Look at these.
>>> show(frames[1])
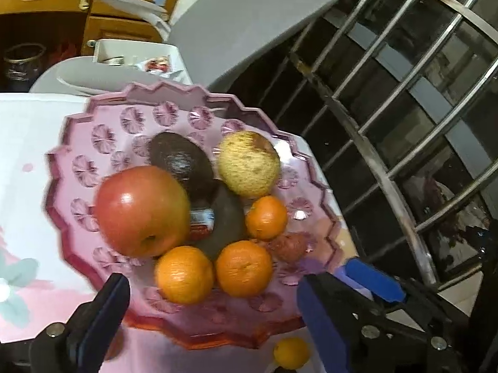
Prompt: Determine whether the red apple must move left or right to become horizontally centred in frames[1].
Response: Right

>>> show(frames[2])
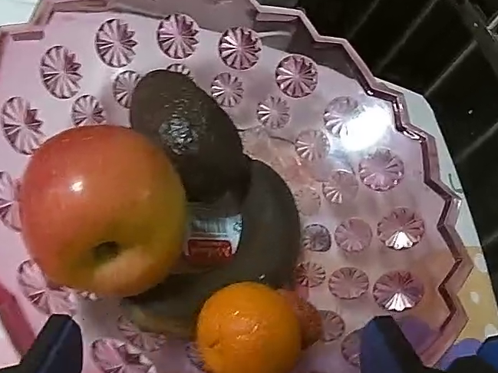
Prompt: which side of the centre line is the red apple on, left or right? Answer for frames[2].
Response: Left

